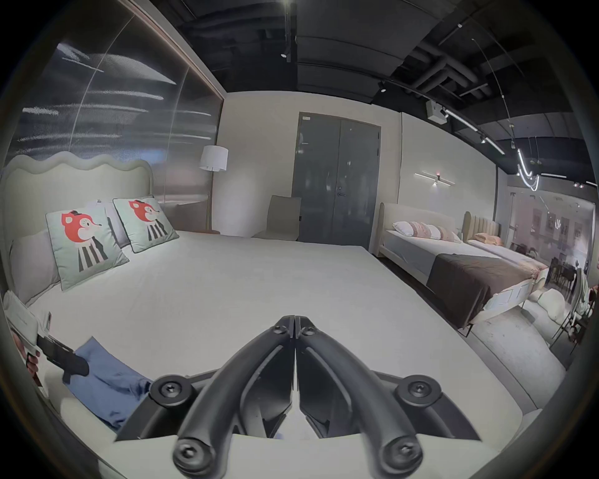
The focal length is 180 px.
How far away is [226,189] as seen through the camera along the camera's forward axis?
2686 millimetres

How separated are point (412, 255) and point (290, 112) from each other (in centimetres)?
284.9

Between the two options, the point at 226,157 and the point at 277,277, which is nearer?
the point at 277,277

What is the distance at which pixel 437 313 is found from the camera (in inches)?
19.50

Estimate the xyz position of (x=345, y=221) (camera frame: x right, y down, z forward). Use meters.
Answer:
(0.779, -0.317, 2.932)

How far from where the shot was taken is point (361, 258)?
3.551 feet

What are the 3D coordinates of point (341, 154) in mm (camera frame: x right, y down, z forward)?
(697, -1421, 2660)

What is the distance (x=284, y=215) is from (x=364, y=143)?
196.6 centimetres

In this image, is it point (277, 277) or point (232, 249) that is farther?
point (232, 249)

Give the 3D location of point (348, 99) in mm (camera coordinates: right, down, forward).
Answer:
(856, -2471, 2402)

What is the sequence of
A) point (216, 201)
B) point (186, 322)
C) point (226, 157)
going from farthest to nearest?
point (216, 201) > point (226, 157) > point (186, 322)

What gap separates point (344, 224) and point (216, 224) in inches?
85.72

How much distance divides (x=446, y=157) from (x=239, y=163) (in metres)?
4.09

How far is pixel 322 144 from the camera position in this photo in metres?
2.62

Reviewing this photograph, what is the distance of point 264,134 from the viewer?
2.54 meters

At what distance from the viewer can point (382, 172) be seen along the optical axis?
2.73 metres

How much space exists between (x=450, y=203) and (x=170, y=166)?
483.0 centimetres

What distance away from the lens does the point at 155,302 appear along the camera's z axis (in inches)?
16.70

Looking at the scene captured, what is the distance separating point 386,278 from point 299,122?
9.083ft

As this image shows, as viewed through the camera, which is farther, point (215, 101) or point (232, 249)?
point (215, 101)

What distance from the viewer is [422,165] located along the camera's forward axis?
2656 millimetres

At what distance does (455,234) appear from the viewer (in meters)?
2.46

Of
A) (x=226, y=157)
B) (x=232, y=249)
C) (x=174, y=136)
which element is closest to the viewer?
(x=232, y=249)
